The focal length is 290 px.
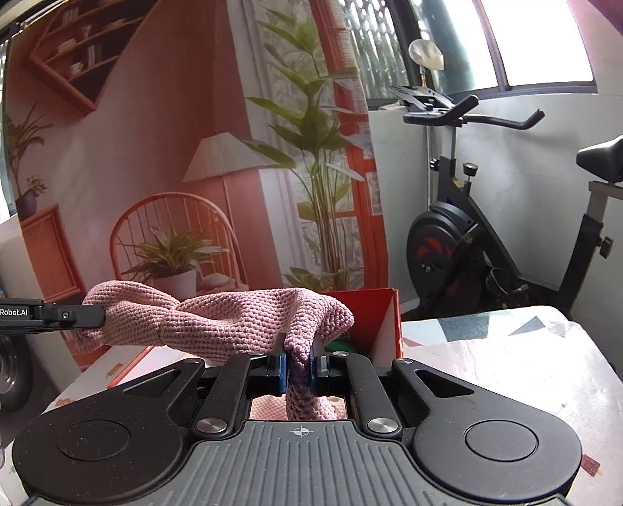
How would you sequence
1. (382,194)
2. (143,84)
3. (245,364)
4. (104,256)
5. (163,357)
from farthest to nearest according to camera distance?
1. (382,194)
2. (104,256)
3. (143,84)
4. (163,357)
5. (245,364)

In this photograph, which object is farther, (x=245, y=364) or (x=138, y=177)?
(x=138, y=177)

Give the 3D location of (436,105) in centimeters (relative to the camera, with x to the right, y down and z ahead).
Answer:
(53.1, -63.6, 88.2)

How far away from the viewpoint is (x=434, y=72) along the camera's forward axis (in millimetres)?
1172

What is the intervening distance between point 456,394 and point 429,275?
47.19 inches

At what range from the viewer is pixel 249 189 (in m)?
0.839

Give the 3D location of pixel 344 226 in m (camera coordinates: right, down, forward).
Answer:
(0.155, -0.150, 0.943)

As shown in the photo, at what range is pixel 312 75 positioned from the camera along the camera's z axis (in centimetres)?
76.5

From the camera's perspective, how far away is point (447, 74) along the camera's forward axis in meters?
1.116

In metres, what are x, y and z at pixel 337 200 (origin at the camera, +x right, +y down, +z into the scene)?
(0.127, -0.230, 0.910)

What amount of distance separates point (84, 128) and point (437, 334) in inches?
42.21

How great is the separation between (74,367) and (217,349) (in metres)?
1.185

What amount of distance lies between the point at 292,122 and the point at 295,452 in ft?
2.947

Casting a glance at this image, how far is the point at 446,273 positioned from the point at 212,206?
0.877m

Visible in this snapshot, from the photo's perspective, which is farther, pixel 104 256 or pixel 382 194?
pixel 382 194

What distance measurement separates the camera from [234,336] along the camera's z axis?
0.153m

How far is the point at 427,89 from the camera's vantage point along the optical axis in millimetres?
930

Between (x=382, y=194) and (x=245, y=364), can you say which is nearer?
(x=245, y=364)

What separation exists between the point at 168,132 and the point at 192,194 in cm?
20.9

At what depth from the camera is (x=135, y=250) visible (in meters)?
0.802

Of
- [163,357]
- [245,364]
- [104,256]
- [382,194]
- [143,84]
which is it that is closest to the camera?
[245,364]

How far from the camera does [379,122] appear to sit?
1.181 meters

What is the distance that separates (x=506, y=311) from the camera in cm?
45.8
